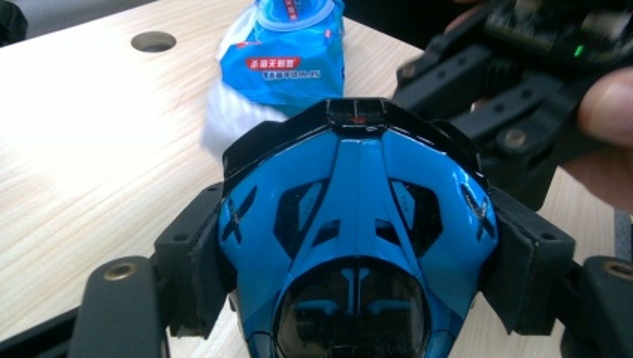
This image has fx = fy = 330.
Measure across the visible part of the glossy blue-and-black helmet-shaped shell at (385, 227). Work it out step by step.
Actual span ≈ 6.3 cm
Edge pixels: (217, 227), (496, 227)
Apparent span = 496 - 217 = 279 px
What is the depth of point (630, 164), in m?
0.134
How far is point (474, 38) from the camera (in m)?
0.134
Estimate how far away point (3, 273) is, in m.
0.198
